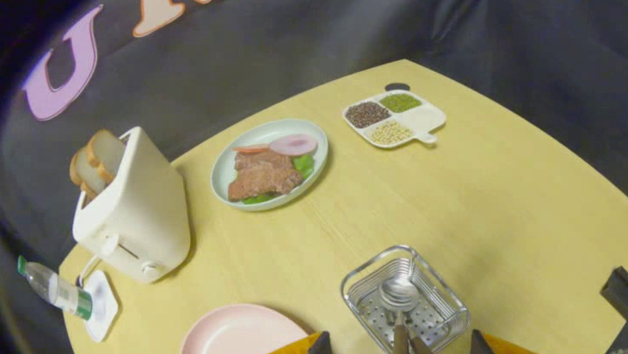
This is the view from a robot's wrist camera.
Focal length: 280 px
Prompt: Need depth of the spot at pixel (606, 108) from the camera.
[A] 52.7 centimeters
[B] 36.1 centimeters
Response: [B] 36.1 centimeters

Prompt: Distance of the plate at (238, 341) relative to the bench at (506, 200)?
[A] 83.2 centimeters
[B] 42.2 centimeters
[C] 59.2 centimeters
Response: [B] 42.2 centimeters

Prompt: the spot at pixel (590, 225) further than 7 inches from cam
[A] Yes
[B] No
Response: [A] Yes

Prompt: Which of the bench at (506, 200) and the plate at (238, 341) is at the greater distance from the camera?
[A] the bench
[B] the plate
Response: [A] the bench

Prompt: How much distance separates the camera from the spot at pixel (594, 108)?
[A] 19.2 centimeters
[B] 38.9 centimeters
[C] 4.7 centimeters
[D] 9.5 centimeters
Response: [B] 38.9 centimeters

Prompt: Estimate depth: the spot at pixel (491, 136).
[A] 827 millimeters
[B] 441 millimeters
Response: [B] 441 millimeters

